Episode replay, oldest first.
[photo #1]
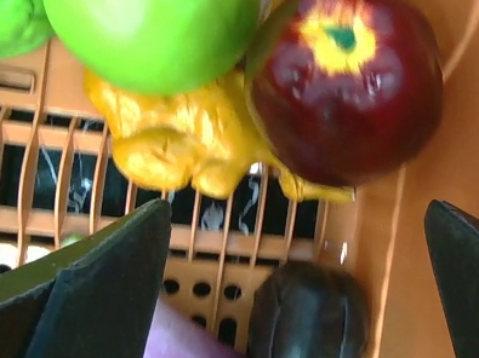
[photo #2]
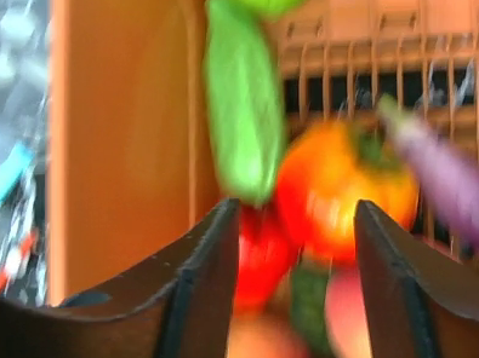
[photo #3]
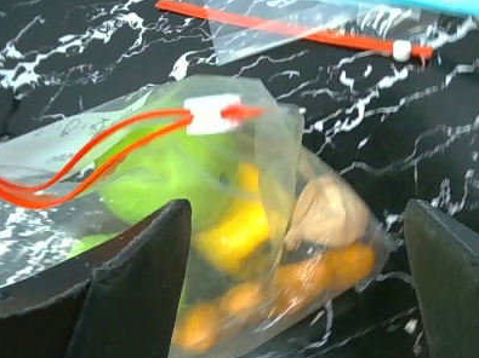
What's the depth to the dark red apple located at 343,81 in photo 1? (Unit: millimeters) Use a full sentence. The distance from the camera to the dark red apple located at 343,81 in photo 1 is 140 millimetres.
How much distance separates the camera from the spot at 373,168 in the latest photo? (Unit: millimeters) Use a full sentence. The camera sees the spot at 373,168 in the latest photo at a depth of 366 millimetres.
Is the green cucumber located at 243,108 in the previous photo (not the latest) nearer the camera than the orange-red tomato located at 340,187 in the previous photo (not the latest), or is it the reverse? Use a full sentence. Looking at the green cucumber located at 243,108 in the previous photo (not the latest) and the orange-red tomato located at 340,187 in the previous photo (not the latest), the camera sits closer to the orange-red tomato.
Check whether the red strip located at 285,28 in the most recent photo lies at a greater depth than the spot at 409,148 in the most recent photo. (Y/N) Y
